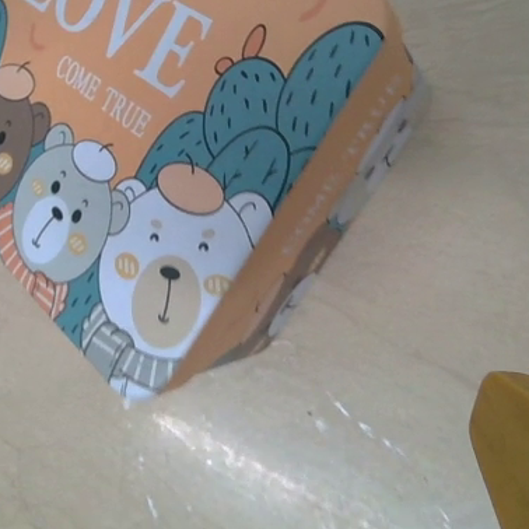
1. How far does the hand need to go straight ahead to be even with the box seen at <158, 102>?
Roughly 84mm.
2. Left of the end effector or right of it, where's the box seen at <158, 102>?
Pretty sure it's left.
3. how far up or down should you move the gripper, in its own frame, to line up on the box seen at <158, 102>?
Go 29mm up.
